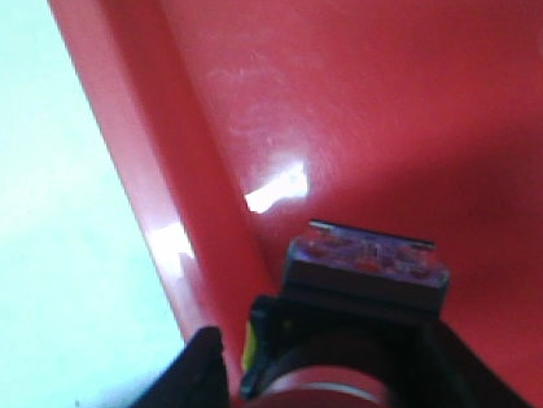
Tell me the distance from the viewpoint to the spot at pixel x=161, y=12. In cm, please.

Measured from the camera, the spot at pixel x=161, y=12 is 19.9 cm away.

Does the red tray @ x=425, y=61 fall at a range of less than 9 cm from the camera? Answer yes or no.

No.

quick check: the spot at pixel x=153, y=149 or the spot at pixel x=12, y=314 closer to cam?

Comparing the spot at pixel x=153, y=149 with the spot at pixel x=12, y=314, the nearer to the camera is the spot at pixel x=153, y=149.

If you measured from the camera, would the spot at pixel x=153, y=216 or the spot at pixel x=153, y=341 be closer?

When the spot at pixel x=153, y=216 and the spot at pixel x=153, y=341 are compared by distance to the camera, the closer is the spot at pixel x=153, y=216.

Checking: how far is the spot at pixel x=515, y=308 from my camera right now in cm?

From the viewpoint of this photo, the spot at pixel x=515, y=308 is 19.9 cm away.

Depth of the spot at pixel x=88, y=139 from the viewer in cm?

From the look of it, the spot at pixel x=88, y=139 is 21.0 cm from the camera.

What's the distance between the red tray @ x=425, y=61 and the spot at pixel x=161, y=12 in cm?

The real-world distance between the red tray @ x=425, y=61 and the spot at pixel x=161, y=12 is approximately 8.3 cm.

